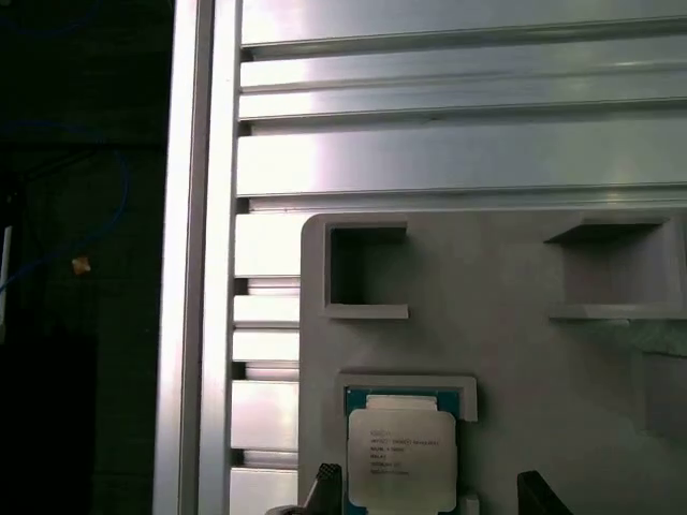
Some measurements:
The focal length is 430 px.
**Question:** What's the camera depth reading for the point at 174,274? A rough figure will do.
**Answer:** 0.20 m.

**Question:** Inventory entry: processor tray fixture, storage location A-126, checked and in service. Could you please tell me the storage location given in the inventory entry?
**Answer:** A-126

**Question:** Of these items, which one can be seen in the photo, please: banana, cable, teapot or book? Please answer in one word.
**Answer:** Cable

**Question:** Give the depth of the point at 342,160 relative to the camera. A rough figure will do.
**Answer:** 0.20 m.

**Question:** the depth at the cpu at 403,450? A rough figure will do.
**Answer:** 0.17 m.

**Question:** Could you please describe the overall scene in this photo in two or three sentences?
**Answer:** A grey fixture with raised, bracket-shaped walls sits on a slotted, silvery metal surface, and a processor with a metal lid rests in one of its holders. Dark gripper tips reach in from the bottom edge of the picture. The left side is a dark area beyond the metal edge, with a thin blue cable visible.

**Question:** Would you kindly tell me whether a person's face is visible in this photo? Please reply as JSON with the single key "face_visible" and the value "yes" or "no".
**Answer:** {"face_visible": "no"}

